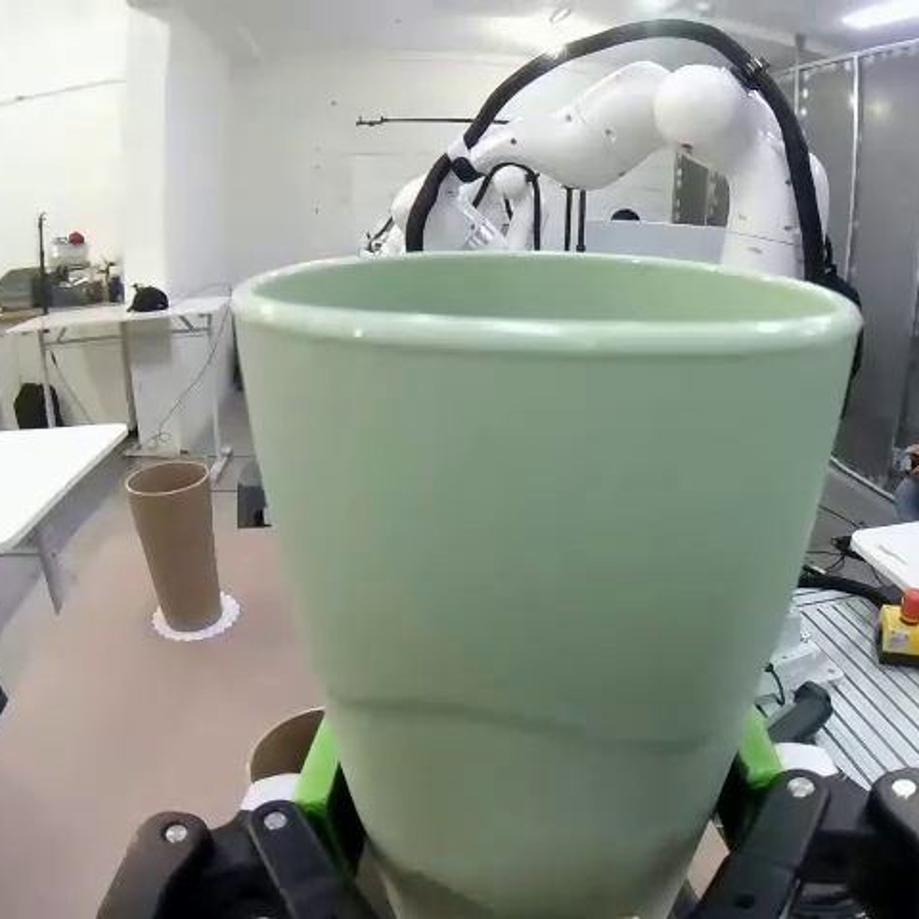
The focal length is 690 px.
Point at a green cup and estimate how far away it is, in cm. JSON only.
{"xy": [538, 554], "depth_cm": 6.1}
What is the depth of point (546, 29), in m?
4.010
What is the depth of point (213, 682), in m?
0.553
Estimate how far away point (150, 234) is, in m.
3.355
